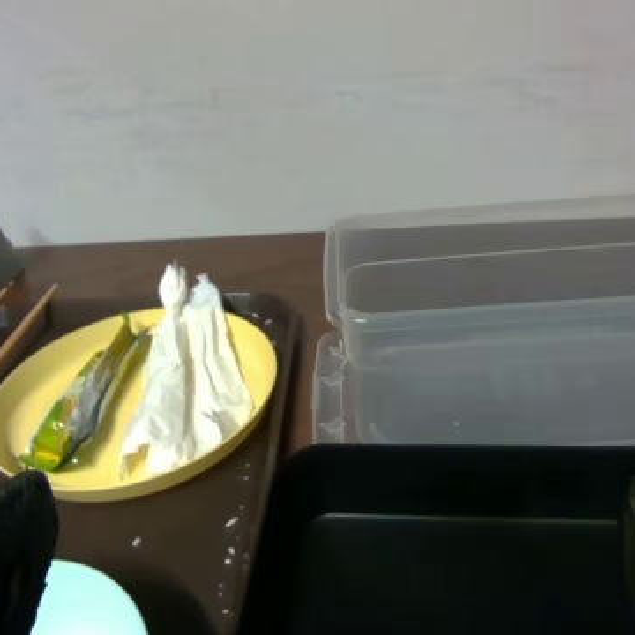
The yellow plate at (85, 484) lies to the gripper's left.
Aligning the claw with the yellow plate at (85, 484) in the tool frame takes 0.139m left and 0.148m down.
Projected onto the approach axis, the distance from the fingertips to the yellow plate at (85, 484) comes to 0.179m.
